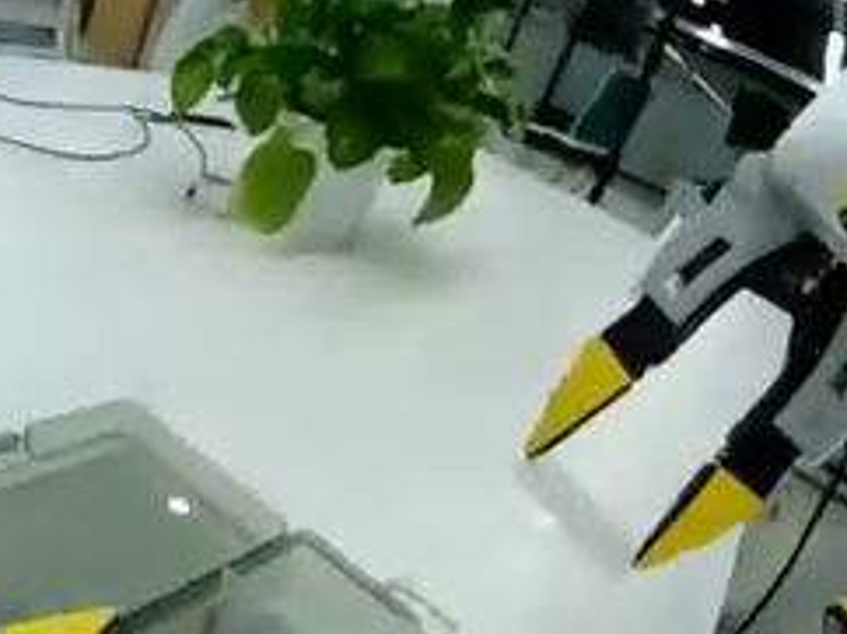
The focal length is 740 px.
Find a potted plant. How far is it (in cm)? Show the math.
Location: (372, 85)
Opposite edges: (242, 218), (435, 5)
Size in the image = √((435 − 242)² + (218 − 5)²) = 287 px
Real size ≈ 27.2 cm
Distance = focal length × real size ÷ size in the image = 740 × 27.2 ÷ 287 = 70.1 cm
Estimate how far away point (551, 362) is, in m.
0.73
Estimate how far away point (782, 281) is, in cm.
24.4
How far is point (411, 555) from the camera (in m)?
0.38
